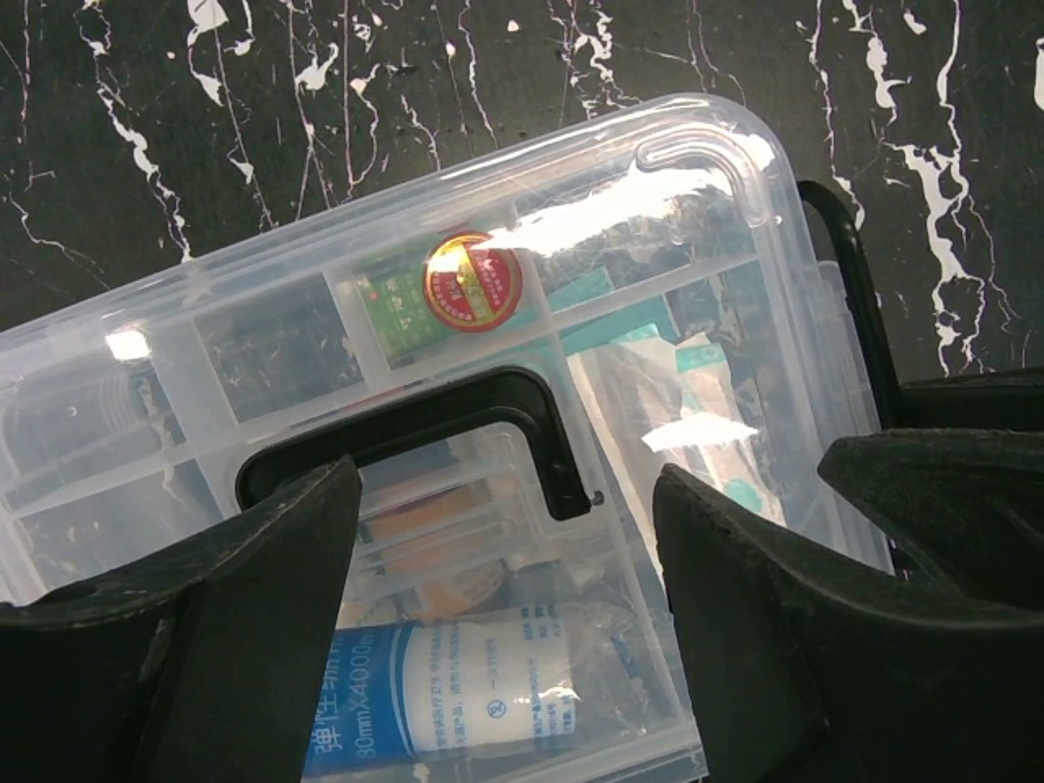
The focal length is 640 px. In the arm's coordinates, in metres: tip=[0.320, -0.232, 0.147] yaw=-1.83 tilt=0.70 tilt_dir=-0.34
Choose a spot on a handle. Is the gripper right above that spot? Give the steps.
Handle: at (513, 395)
Spot straight below the gripper: (501, 474)
Gap right in the image ≈ 0.002 m
Gap up in the image ≈ 0.019 m
Image right, in the arm's axes = (cos(yaw), sin(yaw)) = (cos(-1.83), sin(-1.83)) = (-0.256, -0.967)
Image up, in the arm's axes = (-sin(yaw), cos(yaw)) = (0.967, -0.256)
Move = gap right × image right + gap up × image up = 0.002 × (-0.256, -0.967) + 0.019 × (0.967, -0.256) = (0.018, -0.007) m
New position = tip + move = (0.320, -0.232) + (0.018, -0.007) = (0.338, -0.239) m
Distance to move = √(0.018² + (-0.007)²) = 0.019 m
Lined up (within 0.02 m)? 0.019 < 0.02, so yes
